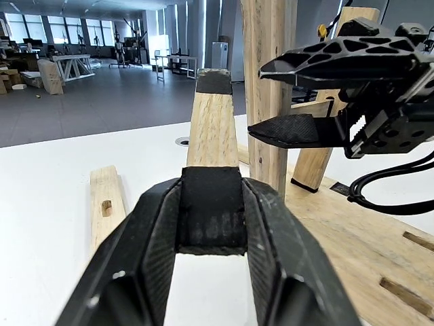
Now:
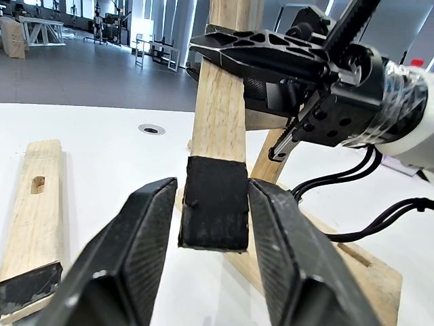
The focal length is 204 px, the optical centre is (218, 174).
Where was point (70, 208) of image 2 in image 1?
hidden
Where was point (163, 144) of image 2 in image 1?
hidden
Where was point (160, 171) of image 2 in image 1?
hidden
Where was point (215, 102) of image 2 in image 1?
moved
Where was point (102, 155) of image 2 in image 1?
[150, 173]
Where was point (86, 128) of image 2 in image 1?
[132, 151]
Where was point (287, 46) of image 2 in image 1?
moved
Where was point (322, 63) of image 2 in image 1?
moved
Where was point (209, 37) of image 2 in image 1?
moved
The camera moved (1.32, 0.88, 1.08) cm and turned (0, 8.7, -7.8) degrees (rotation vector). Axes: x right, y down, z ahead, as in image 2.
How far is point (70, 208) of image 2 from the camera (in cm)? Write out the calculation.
In image 1: hidden, so can't triangulate
Depth ≈ 22.2 cm
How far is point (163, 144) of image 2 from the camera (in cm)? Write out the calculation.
In image 1: hidden, so can't triangulate
Depth ≈ 40.5 cm
